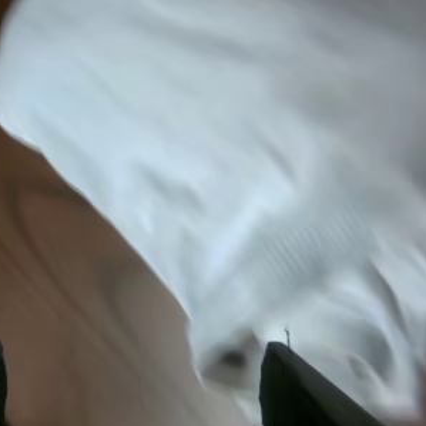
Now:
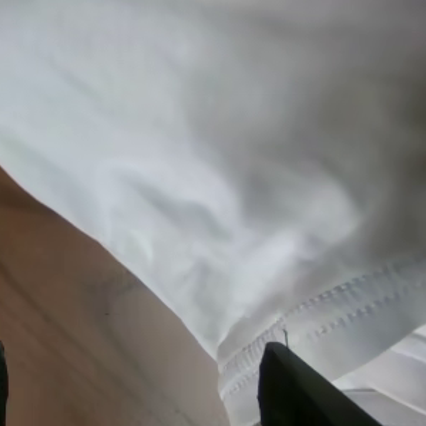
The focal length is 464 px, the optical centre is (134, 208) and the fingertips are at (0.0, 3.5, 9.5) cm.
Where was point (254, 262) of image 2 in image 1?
[224, 234]
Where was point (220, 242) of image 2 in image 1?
[200, 217]
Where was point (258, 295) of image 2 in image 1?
[225, 261]
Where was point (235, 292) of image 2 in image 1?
[209, 260]
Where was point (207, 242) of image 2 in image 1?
[191, 217]
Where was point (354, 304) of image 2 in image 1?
[290, 265]
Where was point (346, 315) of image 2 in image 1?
[284, 274]
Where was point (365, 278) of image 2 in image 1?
[297, 241]
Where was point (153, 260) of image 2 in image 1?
[150, 232]
